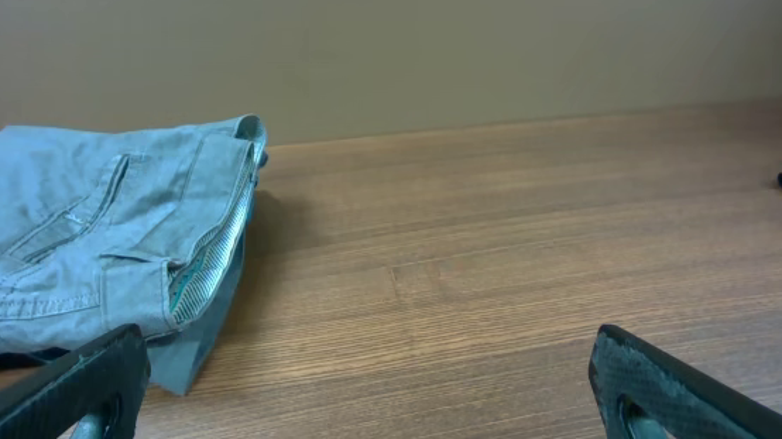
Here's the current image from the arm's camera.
The forward distance from the fingertips along the gripper's pointing direction to the light-blue cloth near [82, 222] is 22.3cm.
The horizontal offset in the image from the tool tip to the light-blue cloth near [82, 222] is 21.8cm left.
